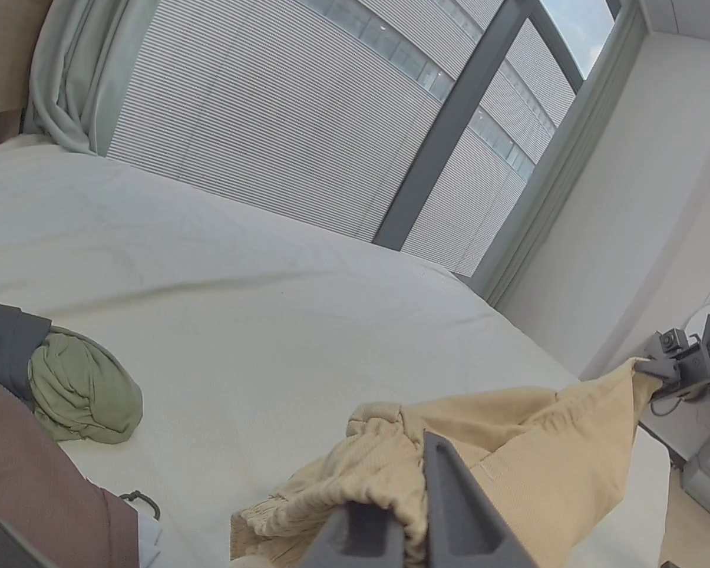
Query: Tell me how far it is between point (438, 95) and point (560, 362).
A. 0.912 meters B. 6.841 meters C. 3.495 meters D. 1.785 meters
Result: D. 1.785 meters
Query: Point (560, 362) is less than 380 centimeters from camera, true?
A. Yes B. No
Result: A. Yes
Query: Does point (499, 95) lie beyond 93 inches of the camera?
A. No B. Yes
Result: A. No
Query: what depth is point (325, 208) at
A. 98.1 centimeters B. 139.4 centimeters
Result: B. 139.4 centimeters
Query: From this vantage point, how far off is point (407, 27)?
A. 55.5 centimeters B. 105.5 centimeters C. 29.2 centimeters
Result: B. 105.5 centimeters
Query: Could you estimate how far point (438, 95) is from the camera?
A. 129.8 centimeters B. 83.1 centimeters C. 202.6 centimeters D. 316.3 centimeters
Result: A. 129.8 centimeters
